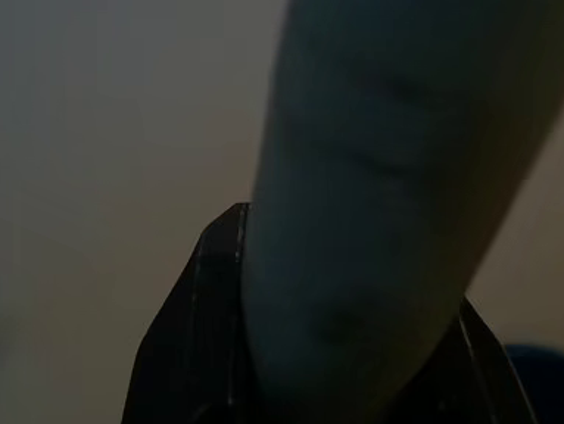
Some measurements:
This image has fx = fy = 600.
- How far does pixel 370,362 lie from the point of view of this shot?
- Somewhere near 7 centimetres.
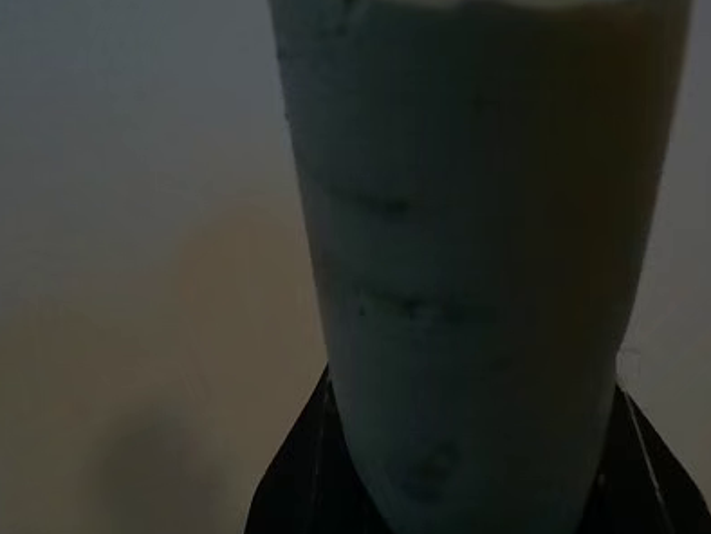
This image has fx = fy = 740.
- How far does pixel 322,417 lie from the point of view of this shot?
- Somewhere near 7 centimetres.
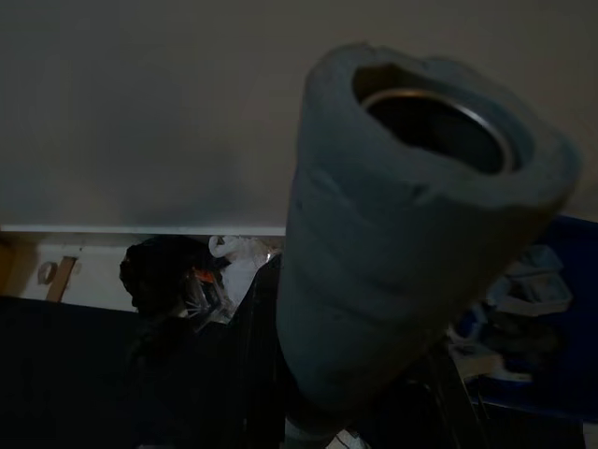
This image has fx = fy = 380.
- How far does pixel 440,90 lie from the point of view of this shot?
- Somewhere near 6 centimetres.
